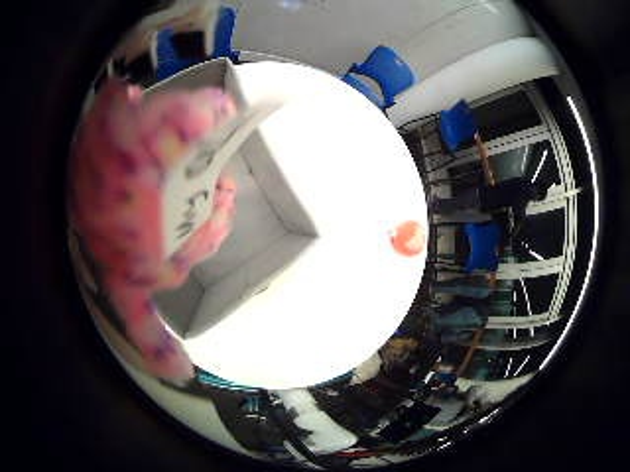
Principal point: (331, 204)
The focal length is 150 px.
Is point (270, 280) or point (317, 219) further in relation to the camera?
point (317, 219)

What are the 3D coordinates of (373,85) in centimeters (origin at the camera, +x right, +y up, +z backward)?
(40.8, 118.3, -125.2)

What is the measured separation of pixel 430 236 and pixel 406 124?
168.4 centimetres

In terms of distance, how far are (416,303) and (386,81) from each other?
2.749 m

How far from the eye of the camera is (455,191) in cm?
217.2

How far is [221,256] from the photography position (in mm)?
226

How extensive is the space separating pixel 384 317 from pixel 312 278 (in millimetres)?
341

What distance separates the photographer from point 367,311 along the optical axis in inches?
15.05

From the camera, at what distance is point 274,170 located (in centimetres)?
17.8

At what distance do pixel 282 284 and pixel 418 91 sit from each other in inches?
89.66

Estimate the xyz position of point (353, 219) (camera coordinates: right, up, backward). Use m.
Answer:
(0.056, -0.055, -0.411)

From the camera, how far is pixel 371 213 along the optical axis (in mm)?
450

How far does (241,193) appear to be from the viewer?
10.42 inches

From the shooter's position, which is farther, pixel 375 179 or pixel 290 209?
pixel 375 179

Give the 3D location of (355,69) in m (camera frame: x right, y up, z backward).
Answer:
(0.193, 1.156, -1.026)

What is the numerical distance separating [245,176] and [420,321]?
8.912 feet

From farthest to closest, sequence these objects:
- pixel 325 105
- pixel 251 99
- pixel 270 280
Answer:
1. pixel 325 105
2. pixel 251 99
3. pixel 270 280

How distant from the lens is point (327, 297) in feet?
1.082

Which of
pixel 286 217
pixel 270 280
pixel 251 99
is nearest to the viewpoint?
pixel 270 280

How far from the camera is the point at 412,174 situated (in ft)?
2.070

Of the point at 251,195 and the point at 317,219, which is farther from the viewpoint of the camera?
the point at 317,219

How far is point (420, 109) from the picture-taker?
4.885 feet

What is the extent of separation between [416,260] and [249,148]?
2.251ft
